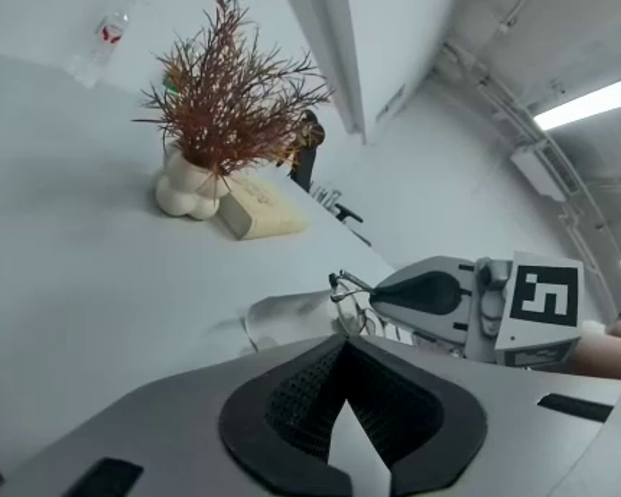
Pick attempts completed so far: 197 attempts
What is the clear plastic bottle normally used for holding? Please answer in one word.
Drinks
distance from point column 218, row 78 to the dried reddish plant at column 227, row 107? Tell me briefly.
3.3 cm
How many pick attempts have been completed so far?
So far, 197 attempts have been completed.
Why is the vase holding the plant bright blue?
The vase isn't blue; it's a white or cream color.
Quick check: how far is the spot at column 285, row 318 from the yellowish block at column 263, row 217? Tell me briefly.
Looks like 17.4 cm.
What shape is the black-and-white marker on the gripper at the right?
Square
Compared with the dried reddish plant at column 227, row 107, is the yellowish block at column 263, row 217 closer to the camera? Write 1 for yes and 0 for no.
0
